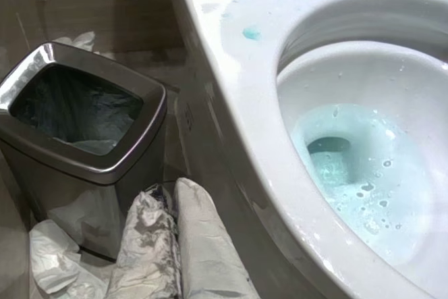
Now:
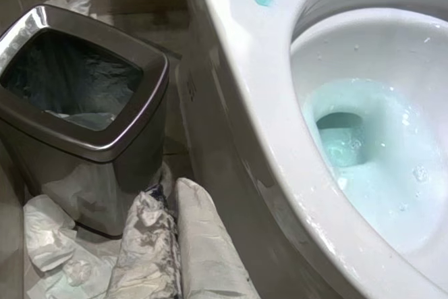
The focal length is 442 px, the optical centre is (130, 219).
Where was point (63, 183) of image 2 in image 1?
[67, 209]
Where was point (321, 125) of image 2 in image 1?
[312, 149]
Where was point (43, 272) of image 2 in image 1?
[48, 294]
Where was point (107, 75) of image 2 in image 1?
[109, 105]
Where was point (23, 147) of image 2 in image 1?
[30, 172]
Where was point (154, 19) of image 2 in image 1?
[153, 56]
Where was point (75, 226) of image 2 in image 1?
[80, 250]
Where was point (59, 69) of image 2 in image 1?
[64, 101]
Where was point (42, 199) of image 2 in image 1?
[48, 224]
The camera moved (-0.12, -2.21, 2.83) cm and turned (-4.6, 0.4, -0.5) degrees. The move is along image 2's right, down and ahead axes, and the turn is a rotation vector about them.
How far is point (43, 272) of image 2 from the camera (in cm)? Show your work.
Match in image 1: (48, 294)
Lens distortion: small
Without the rotation = (48, 294) rotated by (4.6, -0.4, 0.5) degrees = (45, 257)
Parallax in y = 257 − 272 = -15 px
Pixels from centre = 257 − 219 = 38 px
Depth = (focal length × move down − pixels from centre × move ahead) ÷ parallax = (442 × (-2.21) − 38 × 2.83) ÷ (-15) = (-976.82 − 107.54) ÷ (-15) = -1084.36 ÷ (-15) = 72.3 cm
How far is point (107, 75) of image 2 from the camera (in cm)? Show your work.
Match in image 1: (109, 105)
Lens distortion: small
Without the rotation = (109, 105) rotated by (4.6, -0.4, 0.5) degrees = (107, 66)
Parallax in y = 66 − 75 = -9 px, too small to triangulate
Estimated depth ≈ 63.3 cm
